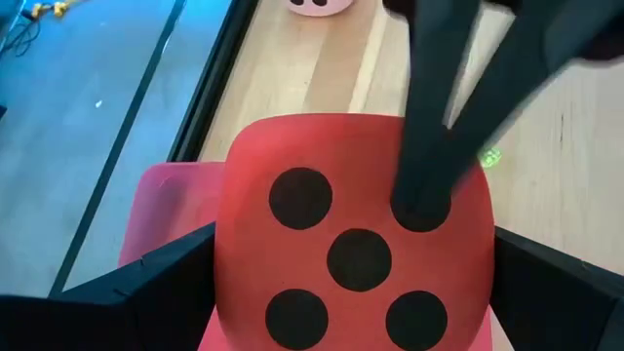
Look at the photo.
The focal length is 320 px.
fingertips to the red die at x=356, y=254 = 2.5 centimetres.
